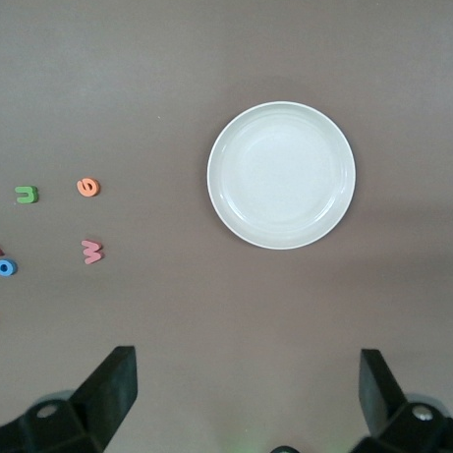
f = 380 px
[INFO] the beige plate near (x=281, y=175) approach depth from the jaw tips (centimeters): 37.6
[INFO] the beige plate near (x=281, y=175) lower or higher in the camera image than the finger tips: higher
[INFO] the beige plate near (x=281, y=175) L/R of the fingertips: right
